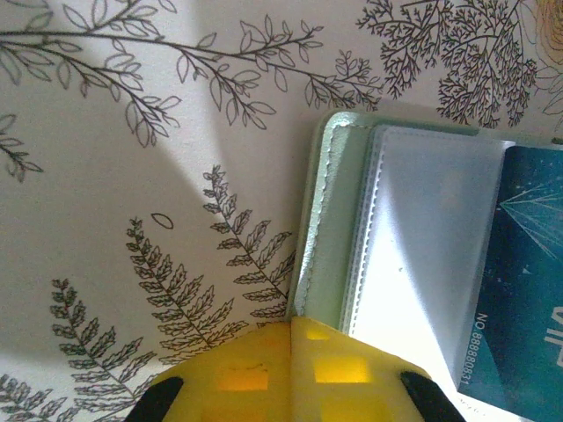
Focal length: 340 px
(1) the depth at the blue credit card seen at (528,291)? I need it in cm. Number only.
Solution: 10.4
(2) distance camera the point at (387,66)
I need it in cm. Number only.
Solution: 9.0
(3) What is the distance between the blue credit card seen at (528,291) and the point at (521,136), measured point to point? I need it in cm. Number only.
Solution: 5.3
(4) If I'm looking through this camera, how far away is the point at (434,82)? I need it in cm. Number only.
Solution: 9.9
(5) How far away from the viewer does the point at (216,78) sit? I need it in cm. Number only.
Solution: 7.1
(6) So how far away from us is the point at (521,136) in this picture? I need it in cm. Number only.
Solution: 11.8
